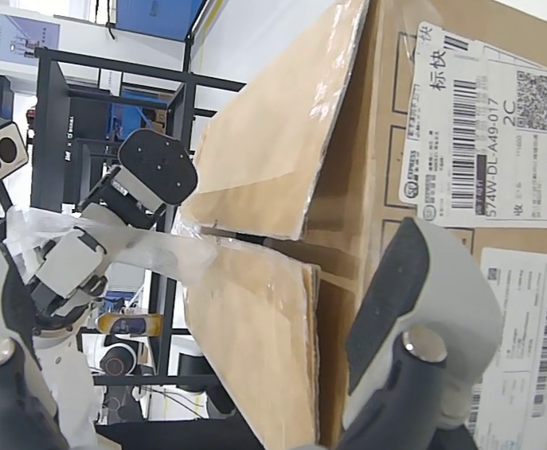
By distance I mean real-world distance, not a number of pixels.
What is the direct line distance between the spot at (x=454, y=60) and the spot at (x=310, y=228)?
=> Around 9.8 cm.
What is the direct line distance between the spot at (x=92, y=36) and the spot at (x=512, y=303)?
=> Around 388.8 cm.
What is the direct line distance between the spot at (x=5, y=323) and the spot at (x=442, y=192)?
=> Around 16.6 cm.
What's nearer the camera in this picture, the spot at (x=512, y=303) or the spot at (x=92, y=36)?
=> The spot at (x=512, y=303).
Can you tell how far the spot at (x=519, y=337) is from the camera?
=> Around 19.9 cm.
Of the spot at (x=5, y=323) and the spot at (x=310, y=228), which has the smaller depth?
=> The spot at (x=5, y=323).
